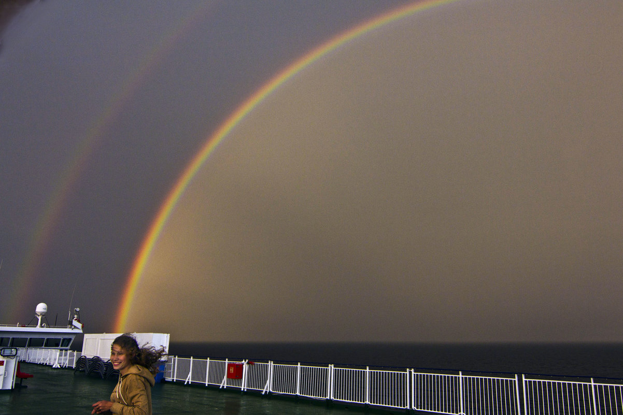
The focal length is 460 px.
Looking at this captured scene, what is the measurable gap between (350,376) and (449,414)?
17.3ft

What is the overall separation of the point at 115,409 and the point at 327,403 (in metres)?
11.6

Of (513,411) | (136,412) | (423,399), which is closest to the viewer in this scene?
(136,412)

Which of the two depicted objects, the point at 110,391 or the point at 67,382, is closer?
the point at 110,391

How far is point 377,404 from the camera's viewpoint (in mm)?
12727

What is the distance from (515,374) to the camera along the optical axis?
35.7ft

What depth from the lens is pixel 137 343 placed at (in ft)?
11.7

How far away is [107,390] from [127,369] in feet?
49.2

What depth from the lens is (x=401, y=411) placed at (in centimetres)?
1256

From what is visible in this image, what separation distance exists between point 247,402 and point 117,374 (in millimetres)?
8802

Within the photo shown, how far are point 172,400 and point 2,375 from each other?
626 cm

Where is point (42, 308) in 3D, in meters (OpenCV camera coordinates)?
(-16.66, 6.26, 28.22)

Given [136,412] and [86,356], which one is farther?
[86,356]

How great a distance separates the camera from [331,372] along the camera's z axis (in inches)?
539

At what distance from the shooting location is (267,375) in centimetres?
1595

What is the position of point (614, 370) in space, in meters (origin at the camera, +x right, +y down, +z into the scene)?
(53.03, 28.58, 79.69)

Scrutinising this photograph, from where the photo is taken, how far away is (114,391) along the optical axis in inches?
132

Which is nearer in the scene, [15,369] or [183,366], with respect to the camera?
[15,369]

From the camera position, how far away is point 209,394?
624 inches

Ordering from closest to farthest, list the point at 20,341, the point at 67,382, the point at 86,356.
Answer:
1. the point at 67,382
2. the point at 86,356
3. the point at 20,341

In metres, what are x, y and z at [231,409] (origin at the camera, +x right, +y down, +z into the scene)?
(-2.26, 5.70, 12.88)

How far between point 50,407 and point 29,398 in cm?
217

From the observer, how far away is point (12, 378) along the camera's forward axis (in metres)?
15.6
